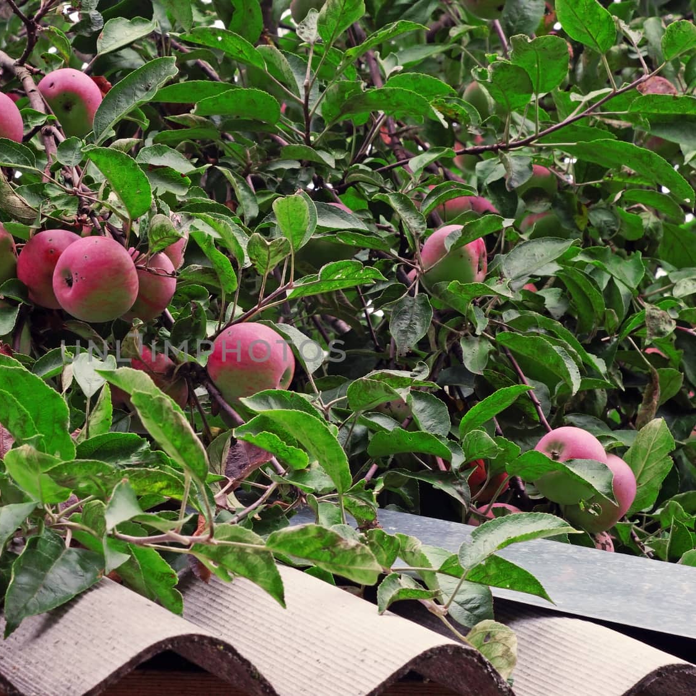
Query: What's the length of the vector from the green leaf seen at x=508, y=534 to the pink apple seen at x=95, y=279 (centimeters)? Roughly is fine. Spell it out.
Result: thirty-eight centimetres
Query: With the gripper opened to 4.9 centimetres, will the pink apple seen at x=95, y=279 fit between the fingers? Answer yes or no.
Result: no
Query: What's the depth of the green leaf seen at x=508, y=534 in this frame (centimeters)? Roughly is fine. Spell it out.
Result: one hundred one centimetres
Query: What's the z-distance of the pink apple seen at x=95, y=279 from the camera (centimeters)? Roughly is fine. Spell it out.
Result: one hundred fifteen centimetres
